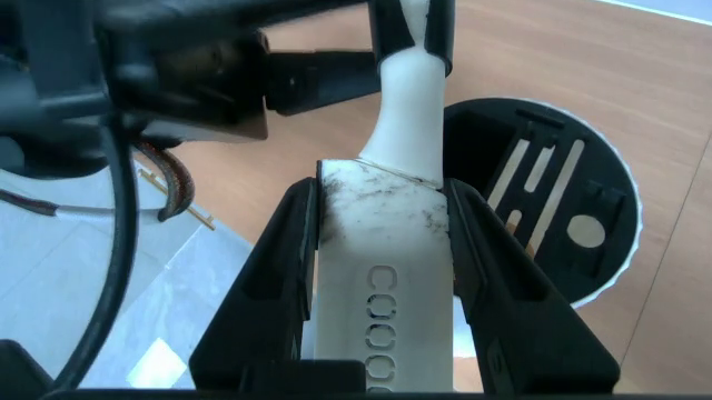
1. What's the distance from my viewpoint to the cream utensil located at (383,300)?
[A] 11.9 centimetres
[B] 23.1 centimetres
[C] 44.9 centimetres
A
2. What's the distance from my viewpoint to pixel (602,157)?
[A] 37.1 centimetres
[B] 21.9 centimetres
B
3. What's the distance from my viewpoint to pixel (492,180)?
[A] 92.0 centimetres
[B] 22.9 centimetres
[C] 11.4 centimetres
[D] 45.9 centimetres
B
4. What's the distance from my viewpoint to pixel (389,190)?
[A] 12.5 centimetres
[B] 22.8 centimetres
A
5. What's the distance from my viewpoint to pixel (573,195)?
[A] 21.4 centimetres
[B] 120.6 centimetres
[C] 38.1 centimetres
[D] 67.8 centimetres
A
